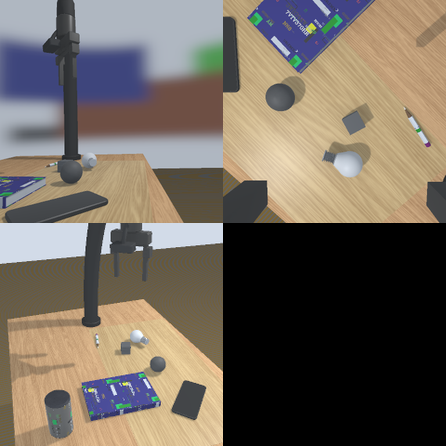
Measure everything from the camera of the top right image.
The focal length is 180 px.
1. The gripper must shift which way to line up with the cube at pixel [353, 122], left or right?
right
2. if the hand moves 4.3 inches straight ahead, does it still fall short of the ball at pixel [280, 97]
yes
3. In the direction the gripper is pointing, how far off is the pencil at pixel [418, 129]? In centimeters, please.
28.8 centimeters
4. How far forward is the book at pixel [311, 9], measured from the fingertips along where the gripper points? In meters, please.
0.284 meters
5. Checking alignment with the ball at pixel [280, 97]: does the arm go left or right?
left
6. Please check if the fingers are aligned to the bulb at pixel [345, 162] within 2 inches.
no
